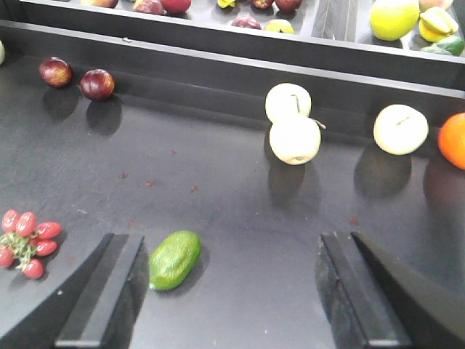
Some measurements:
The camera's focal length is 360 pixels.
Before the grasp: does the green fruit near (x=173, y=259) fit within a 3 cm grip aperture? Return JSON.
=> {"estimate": false}
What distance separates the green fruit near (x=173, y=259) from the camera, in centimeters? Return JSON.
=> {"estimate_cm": 44.3}
